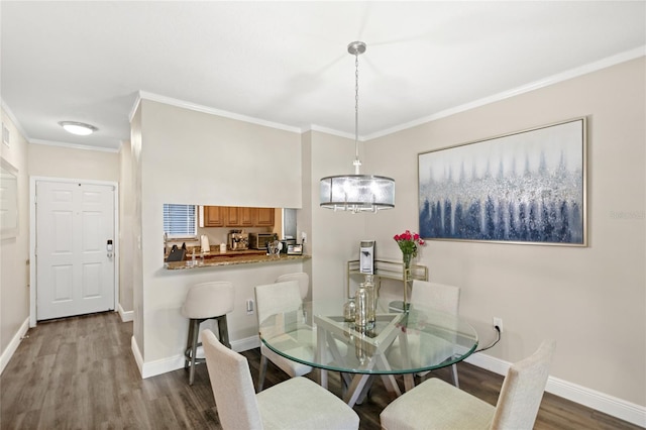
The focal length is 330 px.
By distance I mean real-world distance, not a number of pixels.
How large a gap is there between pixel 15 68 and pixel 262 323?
2649 millimetres

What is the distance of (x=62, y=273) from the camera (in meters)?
4.68

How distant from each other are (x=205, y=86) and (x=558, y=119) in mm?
2931

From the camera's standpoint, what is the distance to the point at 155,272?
301 centimetres

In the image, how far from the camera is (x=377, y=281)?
4109mm

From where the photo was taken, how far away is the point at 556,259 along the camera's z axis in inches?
104

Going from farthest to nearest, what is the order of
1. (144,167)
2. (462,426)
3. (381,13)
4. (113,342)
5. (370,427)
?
(113,342) > (144,167) > (370,427) > (381,13) > (462,426)

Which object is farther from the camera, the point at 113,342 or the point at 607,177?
the point at 113,342

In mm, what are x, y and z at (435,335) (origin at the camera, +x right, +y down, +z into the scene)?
(726, 778, 2100)

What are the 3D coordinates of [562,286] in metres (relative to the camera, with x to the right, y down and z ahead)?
(1.91, 0.57, 2.60)

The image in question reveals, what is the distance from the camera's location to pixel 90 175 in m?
4.90

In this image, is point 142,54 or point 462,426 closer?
point 462,426

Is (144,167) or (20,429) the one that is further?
(144,167)

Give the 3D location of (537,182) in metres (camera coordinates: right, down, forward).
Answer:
(1.80, -0.27, 2.73)

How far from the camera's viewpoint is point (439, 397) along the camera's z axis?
5.61 feet

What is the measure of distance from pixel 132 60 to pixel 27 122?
2.47m

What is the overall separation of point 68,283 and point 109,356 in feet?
6.75

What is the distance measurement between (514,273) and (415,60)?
2005 mm

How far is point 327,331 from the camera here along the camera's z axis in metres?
2.14

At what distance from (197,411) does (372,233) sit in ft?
8.99

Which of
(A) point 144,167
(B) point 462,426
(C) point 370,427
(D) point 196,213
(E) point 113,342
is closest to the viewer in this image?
(B) point 462,426

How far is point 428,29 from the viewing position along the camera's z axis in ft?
6.49

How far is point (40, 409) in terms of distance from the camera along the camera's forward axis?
8.00 ft
